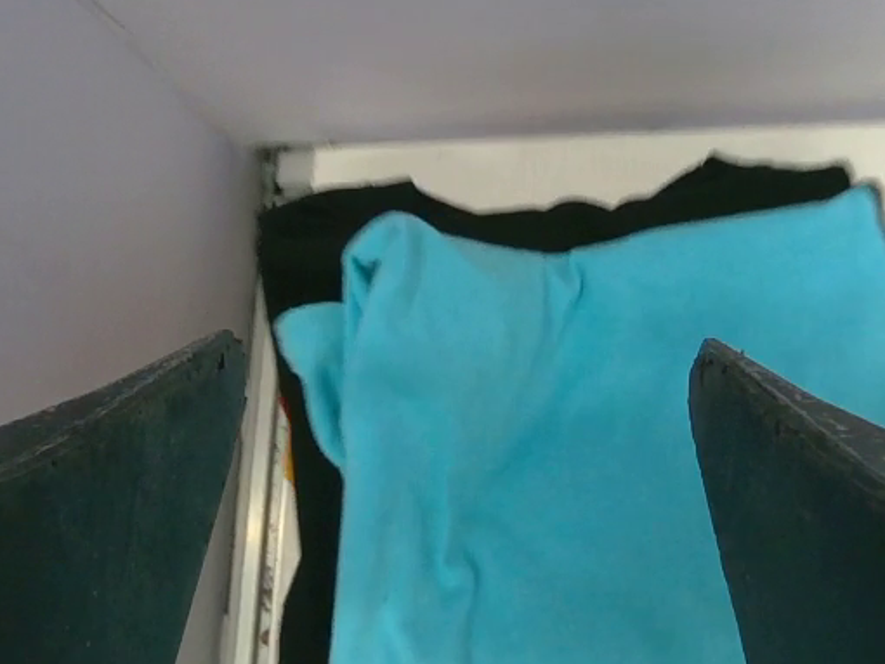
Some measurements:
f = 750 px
[request] how far forward along the tool axis is the folded teal cloth t-shirt at column 597, row 434 relative to the finger tips
(1) 8.2 cm (2) 4.8 cm
[reply] (2) 4.8 cm
[request] right shift needed to reach the folded teal cloth t-shirt at column 597, row 434?
(1) No (2) Yes
[reply] (2) Yes
